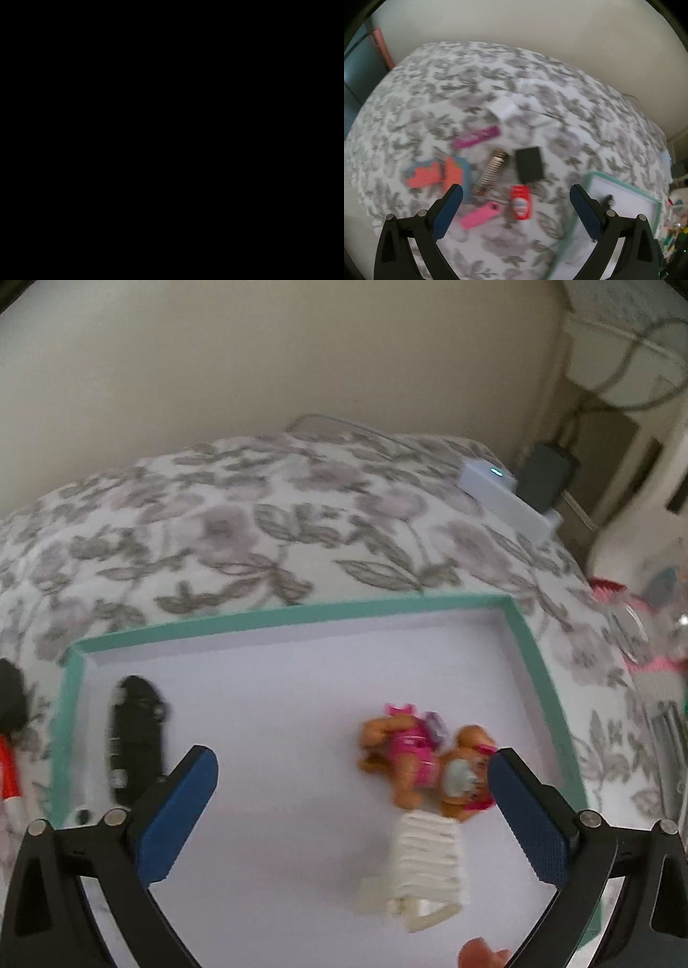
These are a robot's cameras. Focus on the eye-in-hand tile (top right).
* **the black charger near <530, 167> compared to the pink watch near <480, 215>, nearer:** pink watch
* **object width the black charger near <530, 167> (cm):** 4
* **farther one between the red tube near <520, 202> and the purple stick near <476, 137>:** purple stick
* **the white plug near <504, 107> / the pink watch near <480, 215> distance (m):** 0.18
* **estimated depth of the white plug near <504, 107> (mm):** 227
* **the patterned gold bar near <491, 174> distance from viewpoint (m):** 0.19
